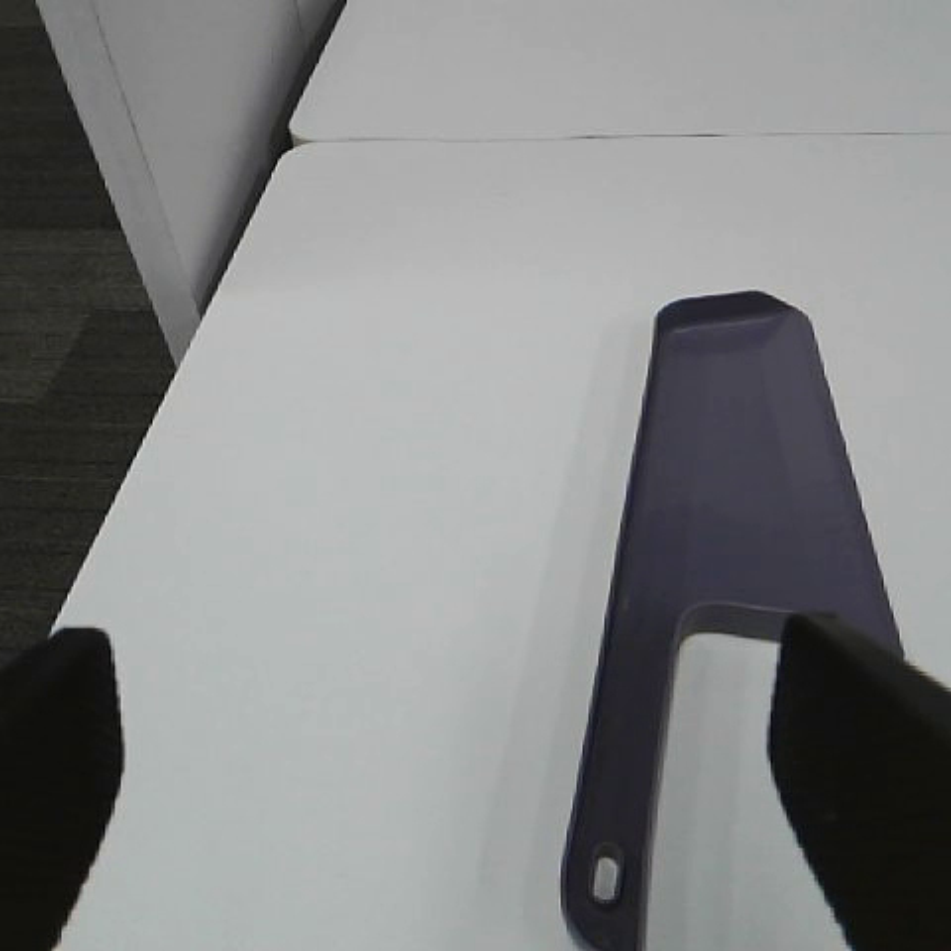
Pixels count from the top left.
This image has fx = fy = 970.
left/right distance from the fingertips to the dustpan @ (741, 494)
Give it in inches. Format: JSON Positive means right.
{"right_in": 5.8}
